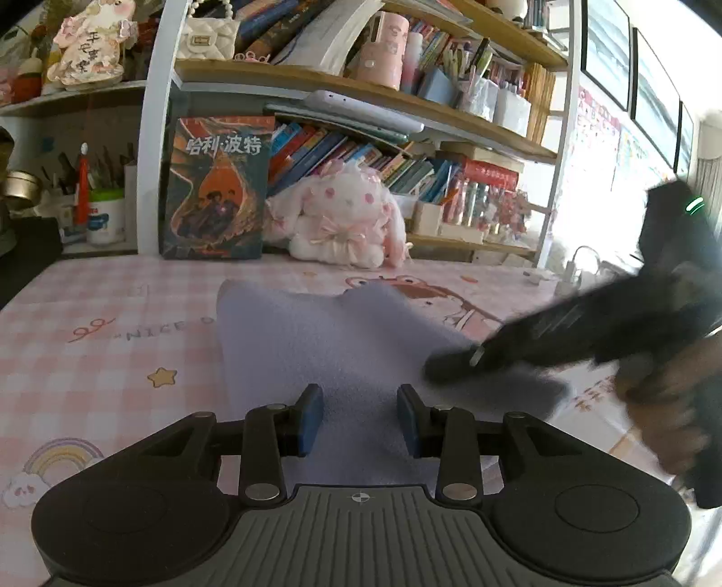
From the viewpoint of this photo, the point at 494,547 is 4 cm away.
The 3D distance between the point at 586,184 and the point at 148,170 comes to 160 cm.
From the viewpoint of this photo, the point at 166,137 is 43 cm away.
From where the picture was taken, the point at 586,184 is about 119 cm away.
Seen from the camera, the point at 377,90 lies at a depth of 51 cm.
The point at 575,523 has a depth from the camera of 4 cm.
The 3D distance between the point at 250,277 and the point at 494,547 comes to 45 cm.
